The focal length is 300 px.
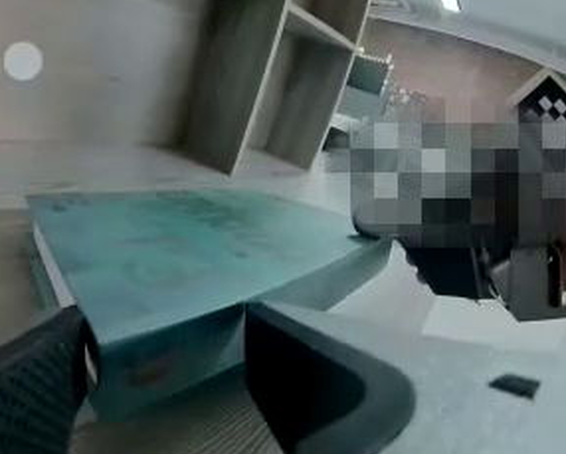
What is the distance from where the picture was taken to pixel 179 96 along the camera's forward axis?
0.440m

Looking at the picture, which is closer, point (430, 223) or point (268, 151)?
point (430, 223)

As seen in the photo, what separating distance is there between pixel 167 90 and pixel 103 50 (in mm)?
128

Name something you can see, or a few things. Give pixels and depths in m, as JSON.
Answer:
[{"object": "book", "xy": [187, 248], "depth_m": 0.124}]

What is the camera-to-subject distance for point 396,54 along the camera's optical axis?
466.7cm

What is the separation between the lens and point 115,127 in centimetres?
38.0

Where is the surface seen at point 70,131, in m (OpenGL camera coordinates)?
(-0.287, 0.127, -0.324)

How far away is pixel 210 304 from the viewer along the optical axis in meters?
0.100

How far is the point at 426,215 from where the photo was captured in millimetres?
207

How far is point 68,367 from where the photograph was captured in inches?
2.70

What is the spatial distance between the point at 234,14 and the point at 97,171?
32.4 centimetres

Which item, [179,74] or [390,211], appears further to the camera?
[179,74]

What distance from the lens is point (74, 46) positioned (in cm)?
26.3

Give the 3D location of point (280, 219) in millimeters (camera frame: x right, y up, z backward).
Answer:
(-2, 5, -182)

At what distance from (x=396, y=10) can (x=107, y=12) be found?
5.688 metres

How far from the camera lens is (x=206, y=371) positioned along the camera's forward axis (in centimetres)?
10.6

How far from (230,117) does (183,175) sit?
0.409ft

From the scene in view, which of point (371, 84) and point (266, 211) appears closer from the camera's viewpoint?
point (266, 211)
